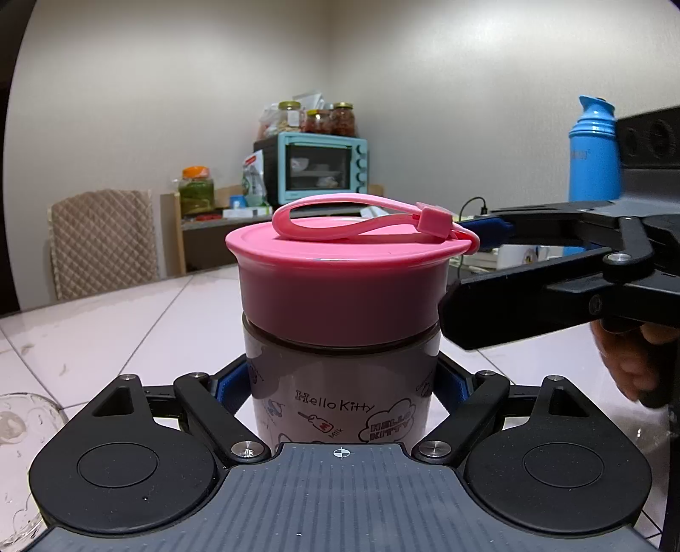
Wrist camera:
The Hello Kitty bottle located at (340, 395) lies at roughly 0.094m from the camera.
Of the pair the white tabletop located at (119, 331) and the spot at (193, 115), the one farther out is the spot at (193, 115).
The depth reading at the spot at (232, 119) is 1.244m.
